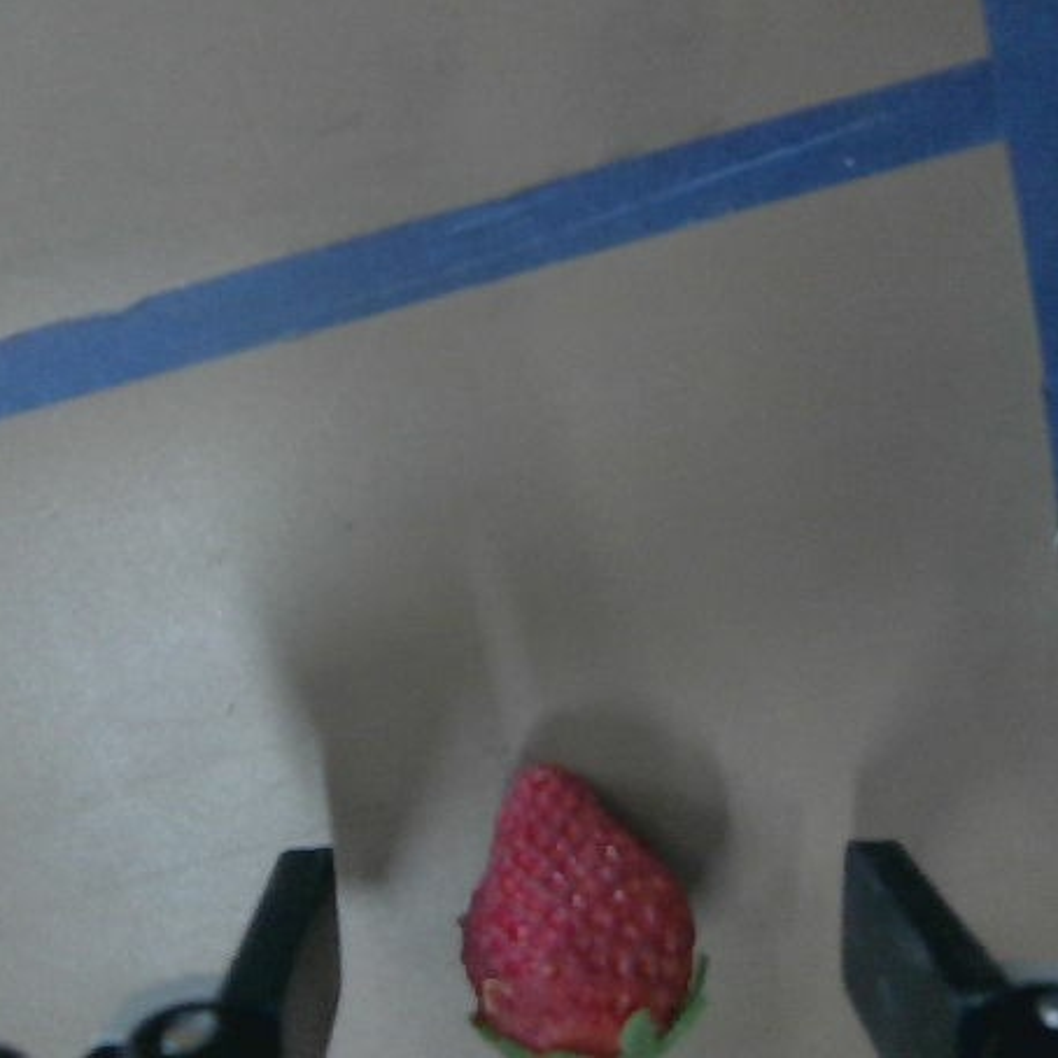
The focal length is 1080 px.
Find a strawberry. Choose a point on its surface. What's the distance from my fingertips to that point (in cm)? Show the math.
Where the fingertips would meet: pixel (586, 892), depth ≈ 16.0 cm
Strawberry: pixel (576, 928), depth ≈ 13.0 cm
Forward = object depth - fingertip depth = 13.0 - 16.0 = -3.0 cm
Right of the fingertips ≈ -0.3 cm
Down from the fingertips ≈ -0.6 cm
Total distance = √(forward² + right² + down²) = √((-3.0)² + (-0.3)² + (-0.6)²) = 3.1 cm
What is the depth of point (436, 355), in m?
0.142
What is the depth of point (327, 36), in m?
0.134
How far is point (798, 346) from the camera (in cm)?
14.1
